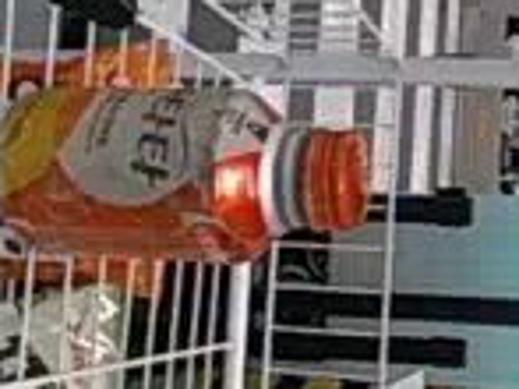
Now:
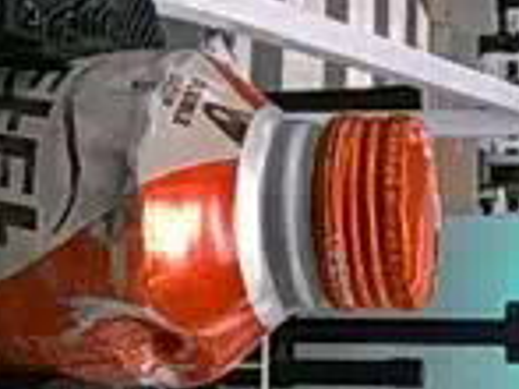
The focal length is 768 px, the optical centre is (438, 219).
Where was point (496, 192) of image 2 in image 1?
[517, 176]
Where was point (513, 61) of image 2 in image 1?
out of view
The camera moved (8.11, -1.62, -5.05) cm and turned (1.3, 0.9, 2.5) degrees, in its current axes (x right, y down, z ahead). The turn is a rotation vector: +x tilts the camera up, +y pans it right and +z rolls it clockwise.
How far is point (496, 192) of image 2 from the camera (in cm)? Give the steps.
Same point in image 1: (517, 176)
Lens distortion: small
Without the rotation = (517, 176) rotated by (-1.3, -0.9, -2.5) degrees = (503, 190)
Disparity in x = 503 − 496 = 7 px, too small to triangulate
Estimated depth ≈ 827.6 cm
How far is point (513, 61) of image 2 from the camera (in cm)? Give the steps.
Same point in image 1: out of view, so can't triangulate
Estimated depth ≈ 787.9 cm
